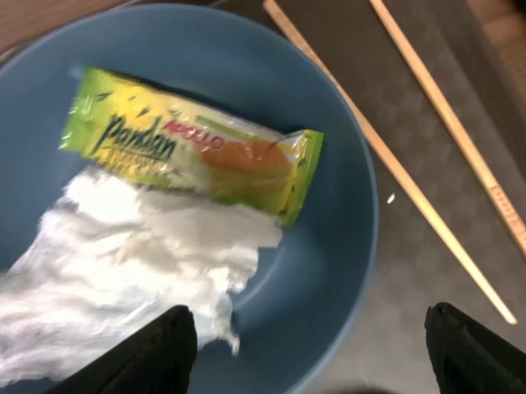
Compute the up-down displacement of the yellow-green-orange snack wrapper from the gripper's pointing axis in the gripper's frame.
Up by 16mm
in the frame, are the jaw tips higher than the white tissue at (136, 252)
No
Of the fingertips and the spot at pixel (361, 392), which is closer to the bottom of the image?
The spot at pixel (361, 392)
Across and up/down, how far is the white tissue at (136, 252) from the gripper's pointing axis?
Left by 85mm, then down by 30mm
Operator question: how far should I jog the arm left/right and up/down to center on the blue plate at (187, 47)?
Left by 63mm, then up by 61mm
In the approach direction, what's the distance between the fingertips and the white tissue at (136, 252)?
About 75mm
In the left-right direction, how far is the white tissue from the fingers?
Left by 85mm
